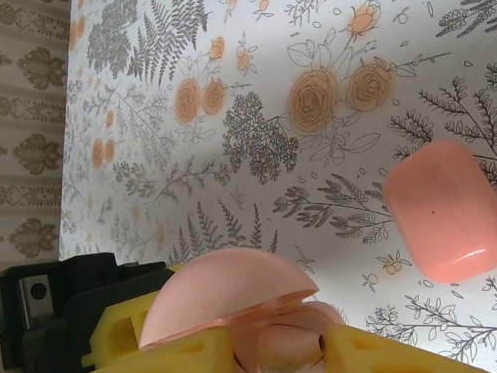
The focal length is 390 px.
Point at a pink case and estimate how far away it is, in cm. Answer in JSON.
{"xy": [453, 222], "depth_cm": 16.1}
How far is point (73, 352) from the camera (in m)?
0.122
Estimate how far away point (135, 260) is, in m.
0.419
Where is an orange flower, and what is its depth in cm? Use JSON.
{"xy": [313, 94], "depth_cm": 24.4}
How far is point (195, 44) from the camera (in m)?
0.341
